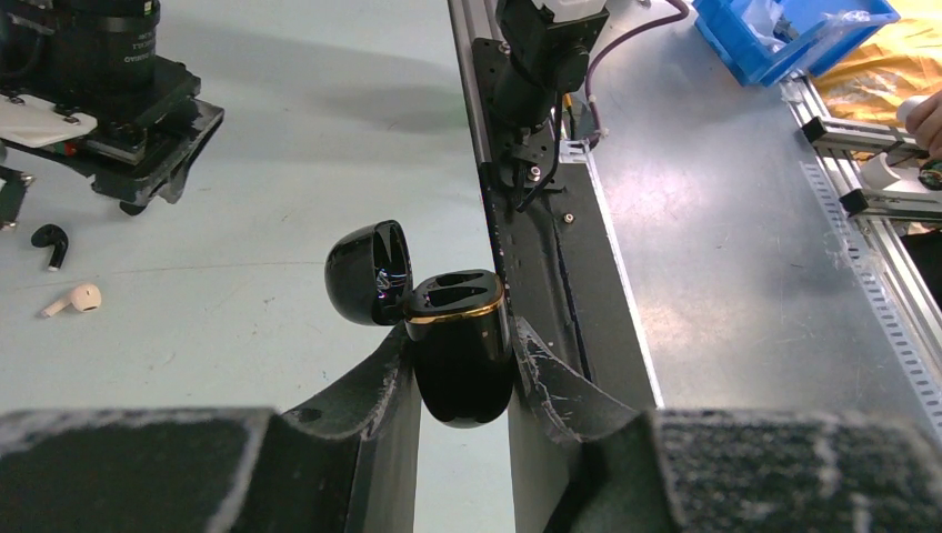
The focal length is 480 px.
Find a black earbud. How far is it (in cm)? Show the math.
Pixel: (50, 235)
Endpoints: (42, 228), (63, 261)
Size in the image = √((63 − 42)² + (261 − 228)²) = 39 px
Physical size ≈ 2.5 cm
Depth = focal length × physical size / size in the image = 480 × 2.5 / 39 = 30.8 cm
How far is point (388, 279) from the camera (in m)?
0.107
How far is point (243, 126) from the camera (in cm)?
40.5
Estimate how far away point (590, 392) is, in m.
0.081
